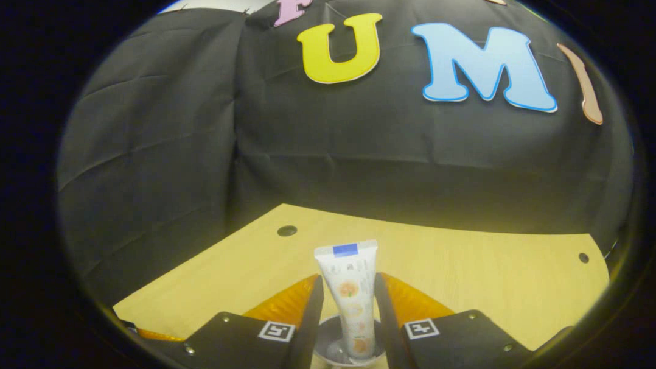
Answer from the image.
Q: distance between the surface at (x=294, y=77) and the tube at pixel (x=350, y=290)? In centimeters, please. Don't use digits. -> seventy-one centimetres
What's the z-distance of the tube at pixel (x=350, y=290) from the camera? In centimeters, please. Don't use digits. -> eleven centimetres
Judging by depth only, is the surface at (x=479, y=280) nearer to the viewer than the surface at (x=395, y=300)? Return a boolean. -> false
Which is closer to where the photo was taken from, the surface at (x=294, y=77) or the surface at (x=240, y=307)? -> the surface at (x=240, y=307)
Where along the depth axis is the surface at (x=268, y=201), counting from the camera? In centimeters, please. Don't use digits. -> seventy-seven centimetres
does the surface at (x=396, y=293) sit further than 24 centimetres away from the lens
Return a boolean. -> false
Give me the depth of the surface at (x=265, y=83). In centimeters, please. Don't use digits. -> sixty-five centimetres
